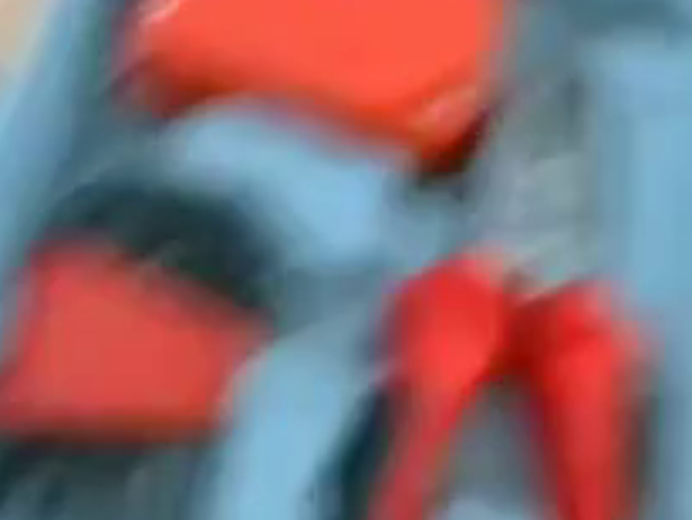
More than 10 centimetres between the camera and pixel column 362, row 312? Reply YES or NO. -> YES
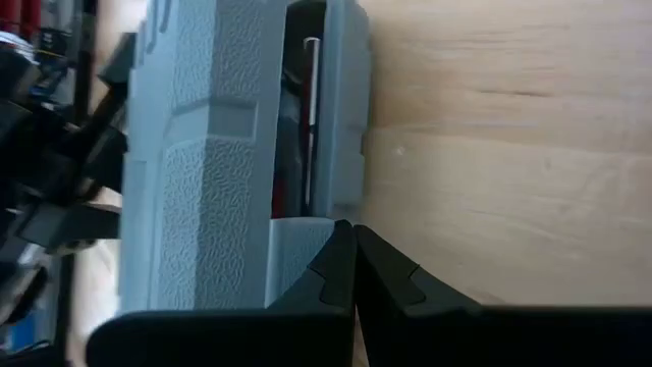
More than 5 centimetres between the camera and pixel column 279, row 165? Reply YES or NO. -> YES
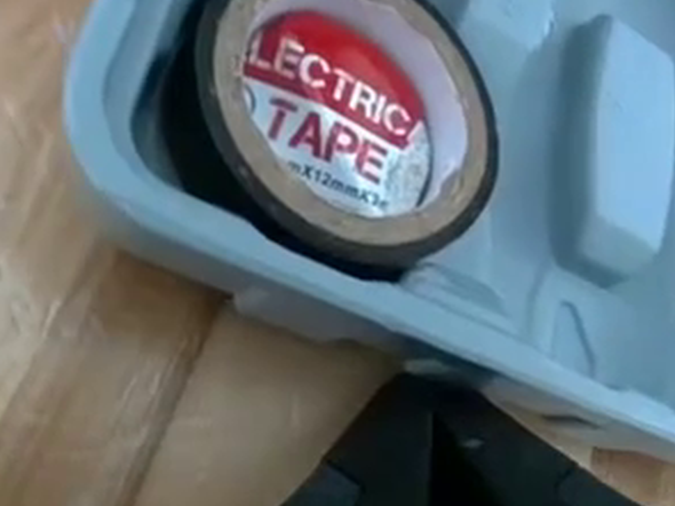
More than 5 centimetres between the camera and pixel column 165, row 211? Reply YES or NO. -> YES
